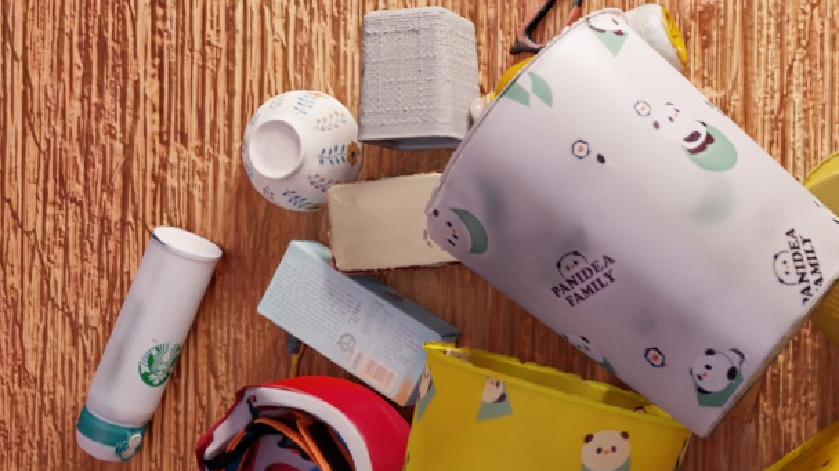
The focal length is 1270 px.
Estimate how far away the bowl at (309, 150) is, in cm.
116.2
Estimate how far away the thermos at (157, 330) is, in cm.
120.2
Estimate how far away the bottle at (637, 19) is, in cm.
108.2
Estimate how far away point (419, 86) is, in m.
1.07
